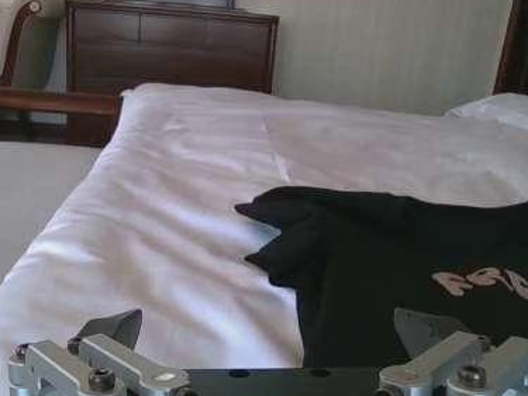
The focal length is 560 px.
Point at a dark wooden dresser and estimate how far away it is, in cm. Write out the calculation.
Position in the image: (126, 44)
Endpoints: (68, 45), (273, 52)
Apparent size = sqrt((273 - 68)^2 + (52 - 45)^2) = 205 px
Physical size: about 112.5 cm
Depth = focal length * physical size / apparent size = 560 * 112.5 / 205 = 307.3 cm
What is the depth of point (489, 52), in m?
3.654
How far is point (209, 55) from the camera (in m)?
3.075
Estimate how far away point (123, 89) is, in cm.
310.2
